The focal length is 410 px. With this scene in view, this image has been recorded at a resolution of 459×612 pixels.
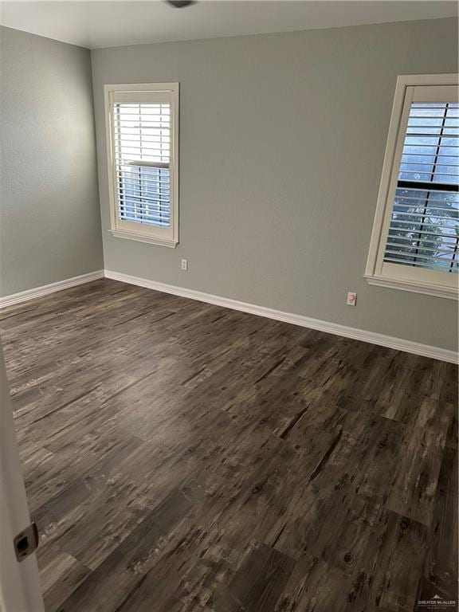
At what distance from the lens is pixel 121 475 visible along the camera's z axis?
2066mm

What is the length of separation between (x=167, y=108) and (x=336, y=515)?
12.5 ft

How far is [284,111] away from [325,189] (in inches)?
29.6

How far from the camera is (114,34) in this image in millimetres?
3730

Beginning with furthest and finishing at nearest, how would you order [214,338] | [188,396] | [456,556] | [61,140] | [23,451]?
[61,140] → [214,338] → [188,396] → [23,451] → [456,556]

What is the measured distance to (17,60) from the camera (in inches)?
145

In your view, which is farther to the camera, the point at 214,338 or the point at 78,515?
the point at 214,338

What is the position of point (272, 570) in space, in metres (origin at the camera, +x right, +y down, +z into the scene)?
(0.17, 1.05, 1.63)

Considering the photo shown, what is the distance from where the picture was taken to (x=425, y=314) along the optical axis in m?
3.40

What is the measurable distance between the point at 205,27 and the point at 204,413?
305 centimetres

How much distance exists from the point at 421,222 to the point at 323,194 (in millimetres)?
837

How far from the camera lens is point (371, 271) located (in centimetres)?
351

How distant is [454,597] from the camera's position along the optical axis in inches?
61.9

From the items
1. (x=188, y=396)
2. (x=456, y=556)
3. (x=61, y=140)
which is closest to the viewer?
(x=456, y=556)

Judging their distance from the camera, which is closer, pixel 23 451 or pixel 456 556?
pixel 456 556

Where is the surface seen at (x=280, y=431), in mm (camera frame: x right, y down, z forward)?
(308, 752, 2459)

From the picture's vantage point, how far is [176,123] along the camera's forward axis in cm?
404

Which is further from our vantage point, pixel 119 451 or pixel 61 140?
pixel 61 140

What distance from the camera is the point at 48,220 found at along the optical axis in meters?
4.34

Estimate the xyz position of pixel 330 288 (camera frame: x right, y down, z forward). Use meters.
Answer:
(0.92, -0.16, 3.76)

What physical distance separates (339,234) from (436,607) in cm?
271

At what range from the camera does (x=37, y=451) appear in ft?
7.20

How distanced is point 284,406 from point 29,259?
310cm
